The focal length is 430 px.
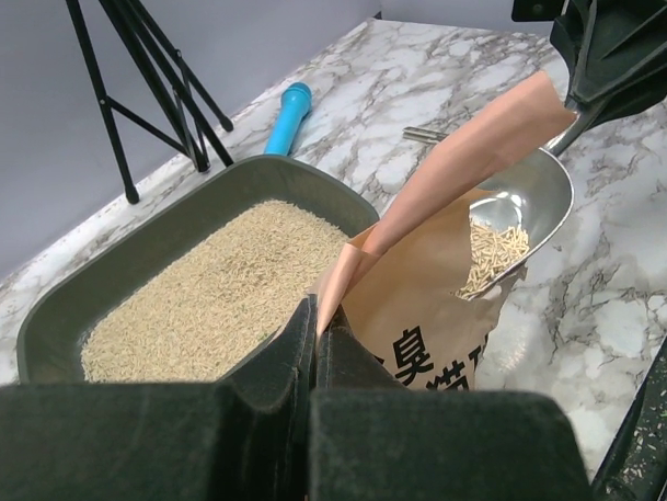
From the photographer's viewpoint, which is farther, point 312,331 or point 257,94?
point 257,94

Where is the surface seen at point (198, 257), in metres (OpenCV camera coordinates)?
(-0.166, 0.008, 0.532)

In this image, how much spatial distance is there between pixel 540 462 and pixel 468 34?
0.865 m

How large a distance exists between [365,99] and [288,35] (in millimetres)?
233

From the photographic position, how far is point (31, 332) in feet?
1.441

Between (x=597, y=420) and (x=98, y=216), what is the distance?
0.689 m

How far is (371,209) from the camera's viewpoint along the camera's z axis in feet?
1.403

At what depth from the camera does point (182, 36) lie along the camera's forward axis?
0.671 meters

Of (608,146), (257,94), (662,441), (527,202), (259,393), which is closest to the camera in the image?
(259,393)

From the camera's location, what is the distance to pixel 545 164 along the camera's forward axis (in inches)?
10.14

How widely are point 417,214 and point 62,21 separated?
2.136 ft

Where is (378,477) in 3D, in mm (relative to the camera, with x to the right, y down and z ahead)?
(3, 16, 30)

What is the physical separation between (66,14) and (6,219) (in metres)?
0.288

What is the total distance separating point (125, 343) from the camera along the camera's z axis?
0.469 m

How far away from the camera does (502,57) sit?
0.679 metres

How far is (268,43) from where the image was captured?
2.568 ft

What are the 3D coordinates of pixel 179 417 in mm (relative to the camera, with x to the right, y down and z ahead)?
(-12, 13, 33)

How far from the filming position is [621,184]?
0.449 metres

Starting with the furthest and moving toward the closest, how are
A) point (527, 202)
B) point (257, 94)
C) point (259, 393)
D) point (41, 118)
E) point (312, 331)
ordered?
1. point (257, 94)
2. point (41, 118)
3. point (527, 202)
4. point (312, 331)
5. point (259, 393)

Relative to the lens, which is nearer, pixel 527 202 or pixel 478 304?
pixel 478 304

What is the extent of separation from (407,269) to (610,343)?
0.936ft

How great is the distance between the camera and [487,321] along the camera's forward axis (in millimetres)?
191

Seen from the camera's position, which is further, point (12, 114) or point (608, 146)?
point (12, 114)
